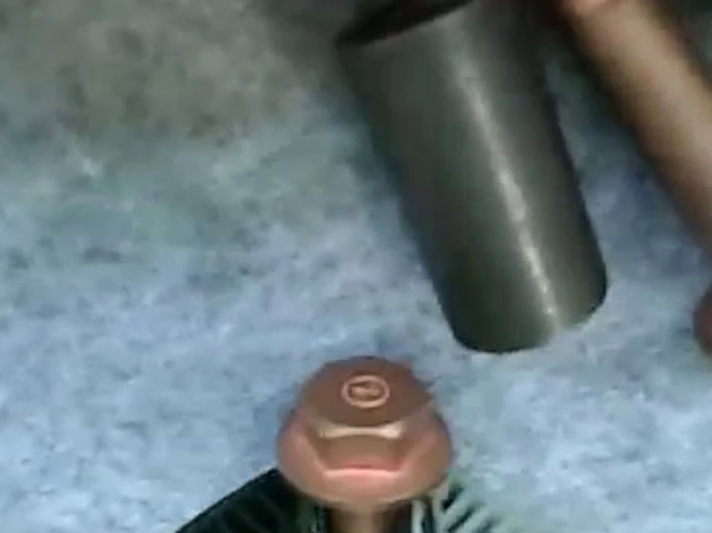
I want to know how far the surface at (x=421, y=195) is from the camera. around 0.087 m
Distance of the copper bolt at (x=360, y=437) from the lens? around 0.100 m
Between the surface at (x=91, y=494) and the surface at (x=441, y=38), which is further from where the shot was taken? the surface at (x=91, y=494)
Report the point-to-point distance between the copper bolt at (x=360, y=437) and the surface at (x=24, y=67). around 0.051 m
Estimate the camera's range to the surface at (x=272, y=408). around 0.105 m
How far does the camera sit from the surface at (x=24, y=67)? around 0.087 m
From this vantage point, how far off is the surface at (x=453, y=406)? around 0.109 m
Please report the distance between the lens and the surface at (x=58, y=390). around 0.103 m
